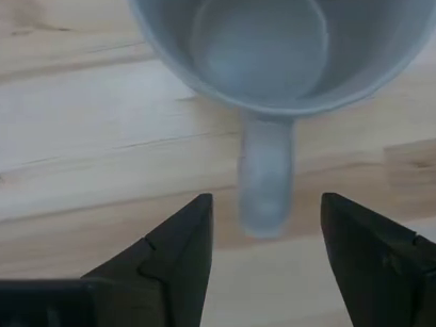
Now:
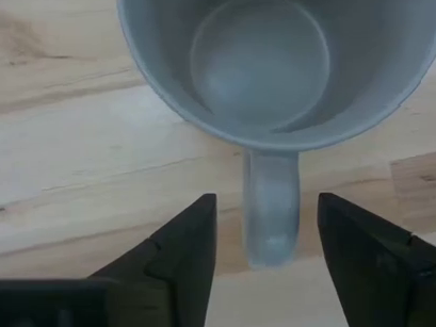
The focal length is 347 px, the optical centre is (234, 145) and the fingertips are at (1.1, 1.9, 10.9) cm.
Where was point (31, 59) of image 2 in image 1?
[34, 29]
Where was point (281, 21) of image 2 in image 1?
[284, 3]
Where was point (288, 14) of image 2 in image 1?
out of view
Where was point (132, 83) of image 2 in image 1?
[135, 58]
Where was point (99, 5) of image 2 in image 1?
out of view
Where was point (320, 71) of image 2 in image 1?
[319, 51]
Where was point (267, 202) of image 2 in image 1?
[260, 168]
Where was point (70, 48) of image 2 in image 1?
[74, 20]
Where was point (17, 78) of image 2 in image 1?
[19, 48]
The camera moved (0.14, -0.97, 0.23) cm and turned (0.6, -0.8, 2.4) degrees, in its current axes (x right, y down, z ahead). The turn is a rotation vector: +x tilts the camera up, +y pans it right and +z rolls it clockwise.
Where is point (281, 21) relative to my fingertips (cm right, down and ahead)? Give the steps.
Same point in image 1: (284, 3)
Lens distortion: small
With the camera's turn undone = (284, 3) rotated by (-0.6, 0.8, -2.4) degrees = (283, 5)
Disparity in y = 5 - 21 = -16 px
Pixels from centre = 5 - 145 = -140 px
Depth = (focal length · move down - pixels from centre · move ahead) / disparity = (347 · (-0.97) - (-140) · 0.23) / (-16) = (-336.59 - (-32.2)) / (-16) = -304.39 / (-16) = 19.0 cm
Right of the camera = (x - centre x) · depth / focal length = (281 - 234) · 19.0 / 347 = 2.6 cm
Down from the camera = (y - centre y) · depth / focal length = (21 - 145) · 19.0 / 347 = -6.8 cm
From the fingertips = (right, down, depth) - fingertips = (2.6, -6.8, 19.0) - (1.1, 1.9, 10.9) = (1.5, -8.7, 8.1) cm
If I closed now, would that point be between the fingertips? no
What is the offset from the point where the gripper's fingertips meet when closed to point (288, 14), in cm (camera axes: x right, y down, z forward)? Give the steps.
Same point in image 1: out of view, so can't triangulate
Estimated depth ≈ 19.2 cm
Right of the camera = (x - centre x) · depth / focal length = (288 - 234) · 19.2 / 347 = 3.0 cm
Down from the camera = (y - centre y) · depth / focal length = (14 - 145) · 19.2 / 347 = -7.2 cm
From the fingertips = (right, down, depth) - fingertips = (3.0, -7.2, 19.2) - (1.1, 1.9, 10.9) = (1.9, -9.1, 8.3) cm
If I closed now, would that point be between the fingertips? no
